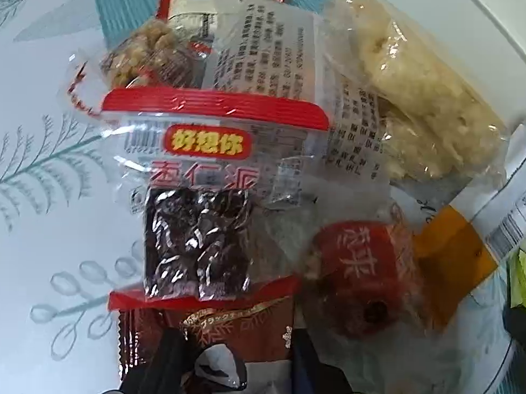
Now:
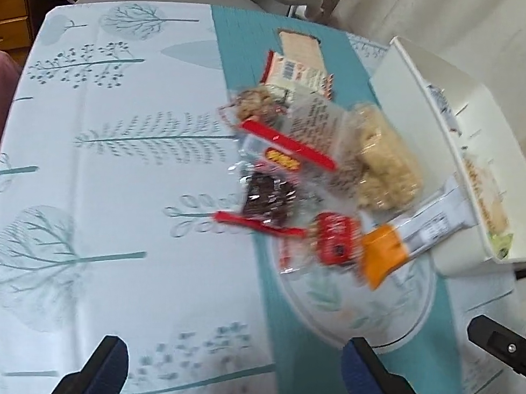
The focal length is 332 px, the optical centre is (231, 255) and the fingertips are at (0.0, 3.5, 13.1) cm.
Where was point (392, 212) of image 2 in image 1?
[453, 178]
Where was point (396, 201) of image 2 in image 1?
[459, 161]
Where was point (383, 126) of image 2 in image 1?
[399, 19]
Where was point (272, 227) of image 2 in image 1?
[221, 299]
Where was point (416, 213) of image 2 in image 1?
[501, 181]
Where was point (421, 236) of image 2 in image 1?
[516, 224]
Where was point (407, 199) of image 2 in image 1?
[483, 156]
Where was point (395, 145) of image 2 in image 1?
[436, 54]
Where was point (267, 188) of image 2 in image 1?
[185, 218]
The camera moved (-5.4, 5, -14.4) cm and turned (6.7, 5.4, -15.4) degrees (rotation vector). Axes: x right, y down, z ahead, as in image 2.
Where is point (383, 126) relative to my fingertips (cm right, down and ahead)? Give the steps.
Same point in image 1: (399, 19)
Lens distortion: too large to triangulate
Depth by eye ~ 26.6 cm
Right of the camera ~ 14.0 cm
Down from the camera ~ -12.0 cm
Offset = (right, down, depth) - fingertips = (14.0, -12.0, 26.6) - (0.0, 3.5, 13.1) = (14.0, -15.5, 13.5) cm
Between the fingers? no
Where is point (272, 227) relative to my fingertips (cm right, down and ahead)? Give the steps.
Same point in image 1: (221, 299)
Lens distortion: small
Corrected for the turn = (221, 299) rotated by (-6.7, -5.4, 15.4) degrees = (172, 331)
Disparity in y = 331 - 227 = 104 px
Pixels from centre = 331 - 255 = 76 px
Depth = (focal length * move down - pixels from centre * move ahead) / disparity = (332 * 5 - 76 * (-14.4)) / 104 = (1660 - (-1094.4)) / 104 = 2754.4 / 104 = 26.5 cm
Right of the camera = (x - centre x) * depth / focal length = (272 - 231) * 26.5 / 332 = 3.3 cm
Down from the camera = (y - centre y) * depth / focal length = (227 - 255) * 26.5 / 332 = -2.2 cm
Offset = (right, down, depth) - fingertips = (3.3, -2.2, 26.5) - (0.0, 3.5, 13.1) = (3.3, -5.7, 13.4) cm
Between the fingers? no
